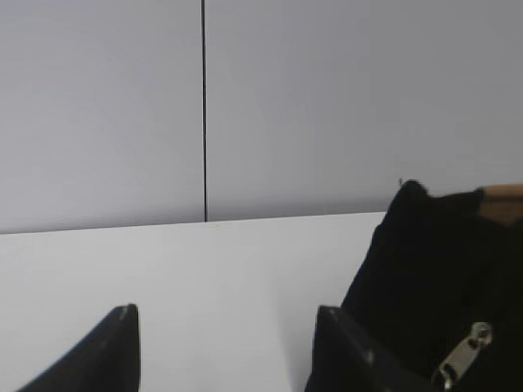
**How far off is the zipper at <466, 355> from the fingertips in each gripper direction?**
3.9 inches to the right, 1.9 inches down and 2.4 inches forward.

